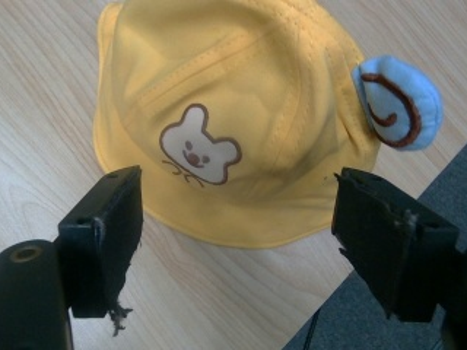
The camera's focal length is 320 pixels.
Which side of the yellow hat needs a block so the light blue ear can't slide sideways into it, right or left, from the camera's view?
right

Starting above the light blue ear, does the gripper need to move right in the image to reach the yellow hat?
no

